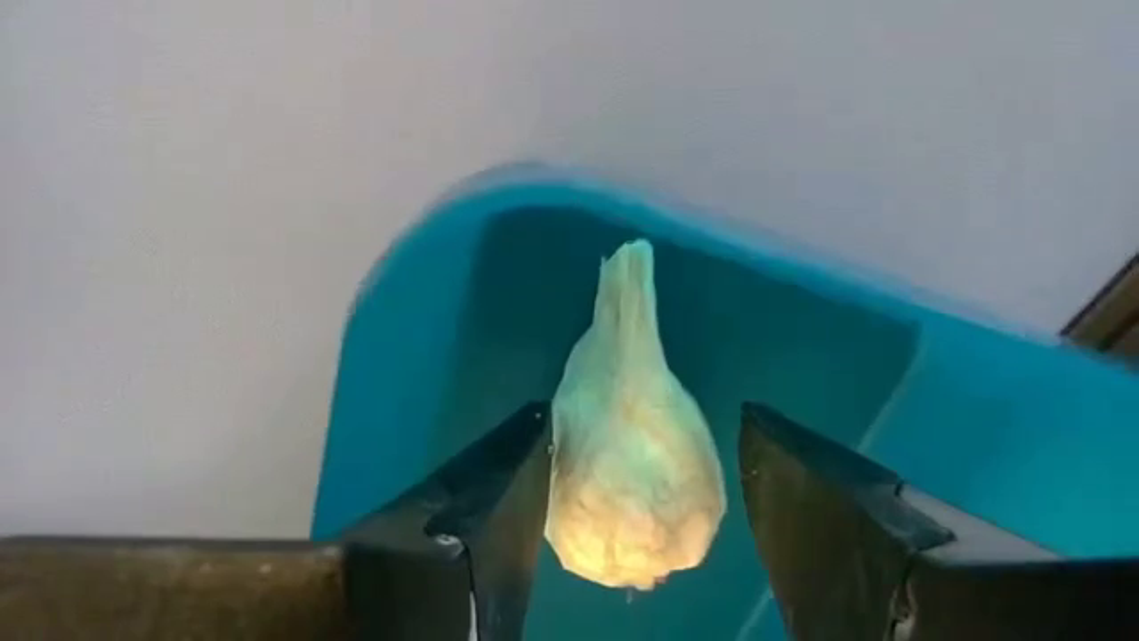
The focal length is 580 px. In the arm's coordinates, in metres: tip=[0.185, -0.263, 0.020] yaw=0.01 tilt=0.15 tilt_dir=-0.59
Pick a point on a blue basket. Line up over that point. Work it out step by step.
Blue basket: pixel (837, 385)
Where the gripper would land: (628, 427)
Gap right in the picture ≈ 0.060 m
Gap up in the picture ≈ -0.011 m (measured parallel to the ground, though from here the point appears above the landing spot)
Picture right, in the arm's axes = (cos(yaw), sin(yaw)) = (cos(0.01), sin(0.01)) = (1.000, 0.010)
Picture up, in the arm's axes = (-sin(yaw), cos(yaw)) = (-0.010, 1.000)
Move = gap right · picture right + gap up · picture up = 0.060 · (1.000, 0.010) + (-0.011) · (-0.010, 1.000) = (0.060, -0.010) m
Goal = tip + move = (0.185, -0.263) + (0.060, -0.010) = (0.245, -0.273) m
Length of the move = √(0.060² + (-0.010)²) = 0.061 m
Already lined up (within 0.02 m)? 0.061 ≥ 0.02, so no
